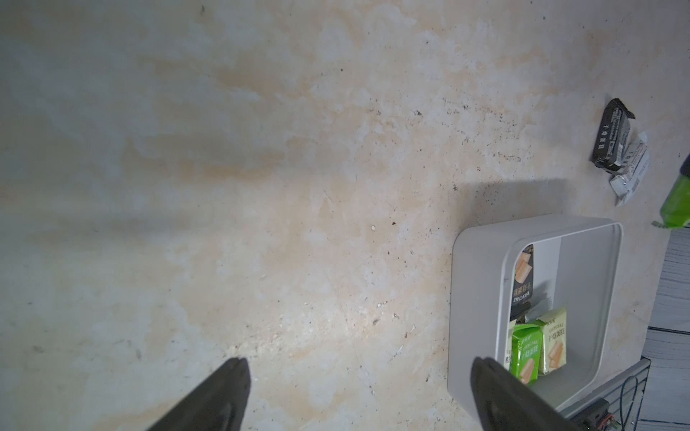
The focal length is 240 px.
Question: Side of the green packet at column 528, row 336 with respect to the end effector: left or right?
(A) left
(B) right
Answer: (B)

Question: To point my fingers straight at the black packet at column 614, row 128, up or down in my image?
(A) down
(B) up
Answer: (B)

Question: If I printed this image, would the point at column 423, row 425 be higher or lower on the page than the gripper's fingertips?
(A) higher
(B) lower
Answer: (B)

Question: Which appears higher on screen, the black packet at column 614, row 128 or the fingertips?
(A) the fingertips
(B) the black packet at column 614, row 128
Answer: (B)

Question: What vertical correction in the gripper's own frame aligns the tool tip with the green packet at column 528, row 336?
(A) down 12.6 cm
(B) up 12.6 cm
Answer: (A)

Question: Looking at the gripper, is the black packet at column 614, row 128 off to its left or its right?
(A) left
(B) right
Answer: (B)

